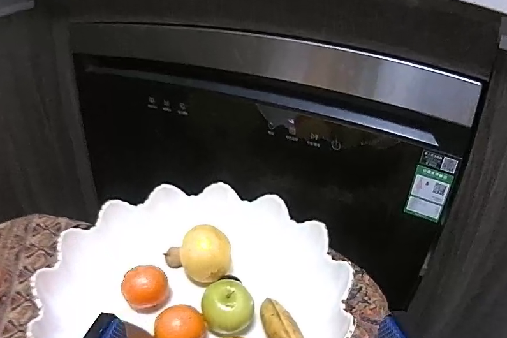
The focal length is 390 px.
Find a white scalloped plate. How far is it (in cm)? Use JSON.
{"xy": [297, 247], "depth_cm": 39.6}
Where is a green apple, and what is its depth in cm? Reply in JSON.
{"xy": [227, 307], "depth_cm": 33.0}
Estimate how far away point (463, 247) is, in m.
0.435
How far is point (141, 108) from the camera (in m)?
0.559
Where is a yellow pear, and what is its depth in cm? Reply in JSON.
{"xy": [206, 254], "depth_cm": 38.1}
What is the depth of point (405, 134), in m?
0.400
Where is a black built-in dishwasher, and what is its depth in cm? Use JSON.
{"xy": [278, 148], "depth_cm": 49.0}
